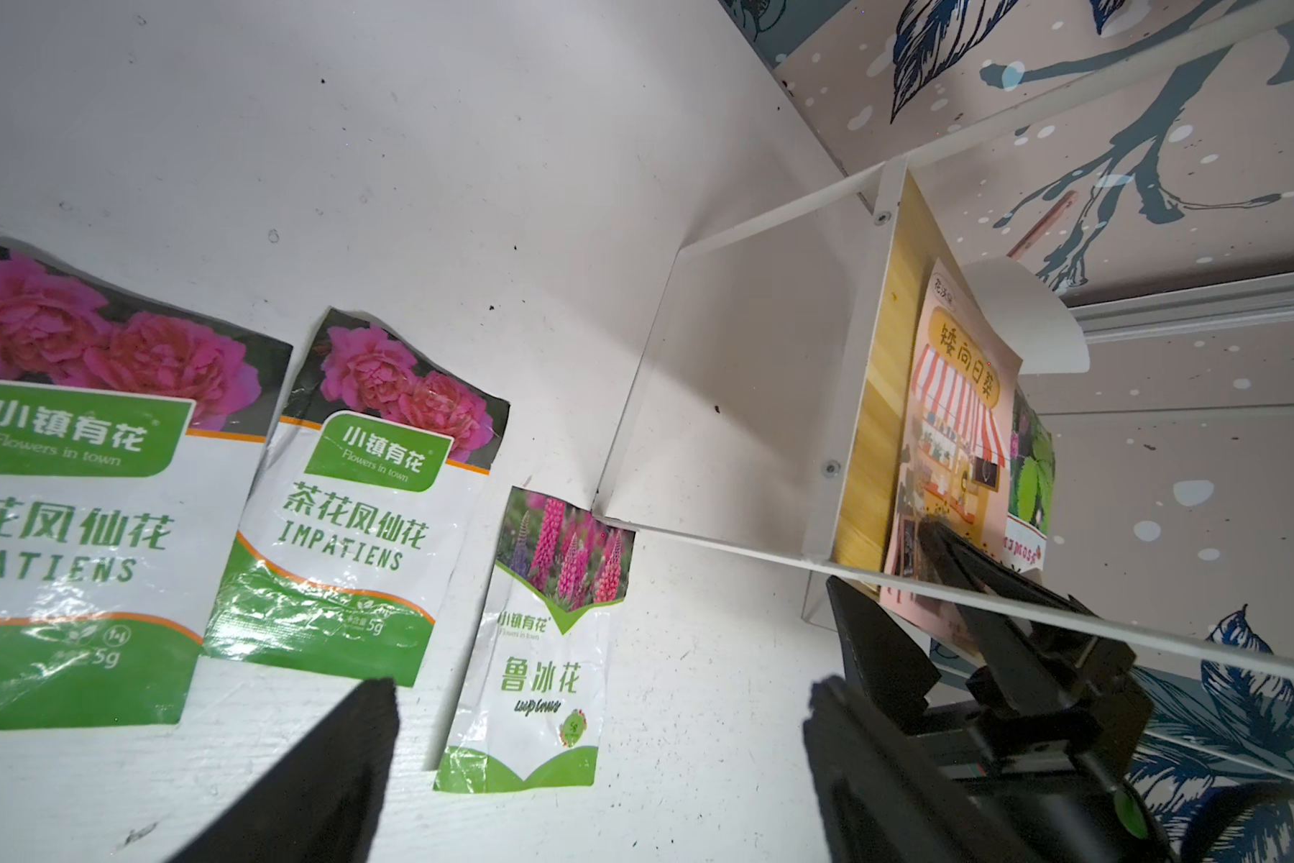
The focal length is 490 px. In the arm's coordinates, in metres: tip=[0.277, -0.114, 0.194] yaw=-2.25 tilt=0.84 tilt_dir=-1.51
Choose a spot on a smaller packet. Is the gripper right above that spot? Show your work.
Smaller packet: pixel (556, 643)
Going straight down, the gripper lands at: (367, 551)
Offset right in the image ≈ 0.106 m
Offset up in the image ≈ -0.065 m
Image right, in the arm's axes = (cos(yaw), sin(yaw)) = (cos(-2.25), sin(-2.25)) = (-0.628, -0.778)
Image up, in the arm's axes = (-sin(yaw), cos(yaw)) = (0.778, -0.628)
Move = offset right × image right + offset up × image up = 0.106 × (-0.628, -0.778) + (-0.065) × (0.778, -0.628) = (-0.117, -0.042) m
New position = tip + move = (0.277, -0.114) + (-0.117, -0.042) = (0.160, -0.156) m
Distance to move = √((-0.117)² + (-0.042)²) = 0.124 m
Lined up (within 0.02 m)? 0.124 ≥ 0.02, so no
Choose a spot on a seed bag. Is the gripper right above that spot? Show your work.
Seed bag: pixel (960, 418)
Going straight down, the gripper lands at: (367, 551)
Offset right in the image ≈ 0.265 m
Offset up in the image ≈ 0.061 m
Image right, in the arm's axes = (cos(yaw), sin(yaw)) = (cos(-2.25), sin(-2.25)) = (-0.628, -0.778)
Image up, in the arm's axes = (-sin(yaw), cos(yaw)) = (0.778, -0.628)
Move = offset right × image right + offset up × image up = 0.265 × (-0.628, -0.778) + 0.061 × (0.778, -0.628) = (-0.119, -0.244) m
New position = tip + move = (0.277, -0.114) + (-0.119, -0.244) = (0.158, -0.358) m
Distance to move = √((-0.119)² + (-0.244)²) = 0.271 m
Lined up (within 0.02 m)? 0.271 ≥ 0.02, so no
